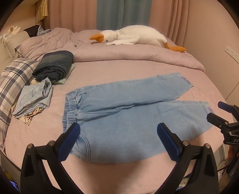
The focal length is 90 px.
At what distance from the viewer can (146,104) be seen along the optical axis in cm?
31.1

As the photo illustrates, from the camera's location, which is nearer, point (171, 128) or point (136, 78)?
point (171, 128)

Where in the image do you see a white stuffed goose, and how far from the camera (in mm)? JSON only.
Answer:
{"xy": [134, 36], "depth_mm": 587}

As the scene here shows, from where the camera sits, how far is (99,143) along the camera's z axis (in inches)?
8.56

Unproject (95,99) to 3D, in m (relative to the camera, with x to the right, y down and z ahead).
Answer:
(-0.081, 0.007, 0.300)

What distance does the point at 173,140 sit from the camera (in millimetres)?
70

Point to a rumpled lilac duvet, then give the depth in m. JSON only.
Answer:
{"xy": [119, 52], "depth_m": 0.508}

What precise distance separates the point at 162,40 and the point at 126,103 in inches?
26.96

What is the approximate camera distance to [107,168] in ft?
0.574

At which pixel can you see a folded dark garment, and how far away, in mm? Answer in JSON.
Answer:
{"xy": [55, 65], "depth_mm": 322}

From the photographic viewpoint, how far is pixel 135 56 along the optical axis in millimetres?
526

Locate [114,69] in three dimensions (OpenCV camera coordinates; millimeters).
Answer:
(-26, -146, 460)

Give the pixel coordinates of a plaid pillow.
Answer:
(13,80)

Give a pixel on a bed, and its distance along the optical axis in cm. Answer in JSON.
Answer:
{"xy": [134, 67], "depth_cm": 48.7}

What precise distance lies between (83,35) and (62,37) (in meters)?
0.238

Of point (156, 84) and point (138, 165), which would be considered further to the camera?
point (156, 84)

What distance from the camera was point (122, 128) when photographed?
0.818 feet

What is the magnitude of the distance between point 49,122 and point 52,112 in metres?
0.044

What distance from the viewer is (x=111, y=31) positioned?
636 mm

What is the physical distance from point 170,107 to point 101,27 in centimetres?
118.0

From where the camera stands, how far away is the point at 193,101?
1.085 feet

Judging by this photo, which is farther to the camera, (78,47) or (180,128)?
(78,47)
